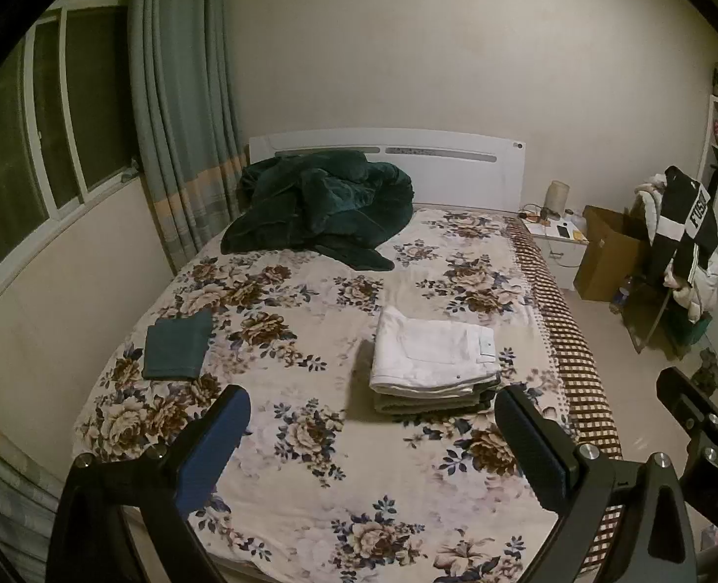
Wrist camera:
Input: what depth is the point at x=277, y=86 at
Output: It's roughly 2.32 m from the lens.
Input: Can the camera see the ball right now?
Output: nope
Input: How far off is the white headboard located at x=447, y=167 from whoever took this picture?
Output: Roughly 2.32 m.
